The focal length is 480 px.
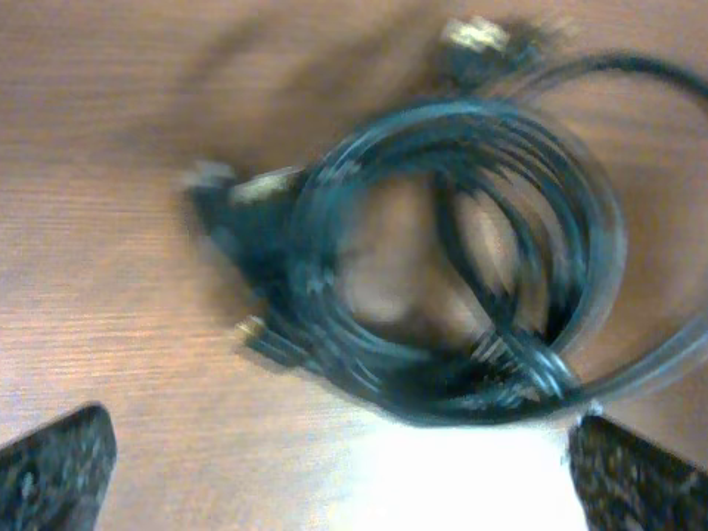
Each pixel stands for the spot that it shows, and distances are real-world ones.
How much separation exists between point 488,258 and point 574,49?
11.1cm

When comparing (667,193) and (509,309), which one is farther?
(667,193)

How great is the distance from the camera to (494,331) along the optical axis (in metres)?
0.207

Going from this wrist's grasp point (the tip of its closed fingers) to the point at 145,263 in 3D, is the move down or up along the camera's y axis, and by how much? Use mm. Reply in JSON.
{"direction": "up", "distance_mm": 35}

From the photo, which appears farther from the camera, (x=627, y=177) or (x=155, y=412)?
(x=627, y=177)

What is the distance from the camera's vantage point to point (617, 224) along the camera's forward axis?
23.1 cm

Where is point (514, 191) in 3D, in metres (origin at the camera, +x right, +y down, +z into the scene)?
(0.072, -0.034, 0.216)

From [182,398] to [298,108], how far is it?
12.1cm

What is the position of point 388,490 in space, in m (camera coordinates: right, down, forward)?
(0.014, 0.094, 0.199)

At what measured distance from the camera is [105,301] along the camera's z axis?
172 mm

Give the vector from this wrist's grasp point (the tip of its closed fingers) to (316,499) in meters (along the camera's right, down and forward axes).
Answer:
(-0.014, 0.060, 0.096)

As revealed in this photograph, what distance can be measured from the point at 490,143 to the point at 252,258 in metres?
0.112

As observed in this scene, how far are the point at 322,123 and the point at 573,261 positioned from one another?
0.129m

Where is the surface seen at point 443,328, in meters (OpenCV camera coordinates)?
(0.038, 0.027, 0.207)

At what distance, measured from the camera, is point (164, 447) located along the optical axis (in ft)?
0.578

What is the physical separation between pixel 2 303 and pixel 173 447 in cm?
7.8

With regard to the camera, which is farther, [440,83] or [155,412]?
[440,83]

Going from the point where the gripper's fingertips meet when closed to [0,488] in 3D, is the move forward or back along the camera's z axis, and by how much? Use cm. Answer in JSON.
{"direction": "back", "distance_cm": 3.2}

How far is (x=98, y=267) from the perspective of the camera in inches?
6.74

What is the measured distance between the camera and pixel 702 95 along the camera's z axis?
24.7cm

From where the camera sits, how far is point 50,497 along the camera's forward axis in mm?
75

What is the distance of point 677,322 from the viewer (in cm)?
24.1

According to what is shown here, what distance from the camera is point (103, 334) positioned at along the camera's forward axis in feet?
0.562

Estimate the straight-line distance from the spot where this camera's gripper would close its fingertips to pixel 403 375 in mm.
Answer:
102

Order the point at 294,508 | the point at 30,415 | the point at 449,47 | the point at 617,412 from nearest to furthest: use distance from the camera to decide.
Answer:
the point at 30,415, the point at 294,508, the point at 449,47, the point at 617,412

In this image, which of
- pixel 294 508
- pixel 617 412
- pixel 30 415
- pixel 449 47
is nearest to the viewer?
pixel 30 415

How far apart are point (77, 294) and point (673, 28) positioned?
302 mm
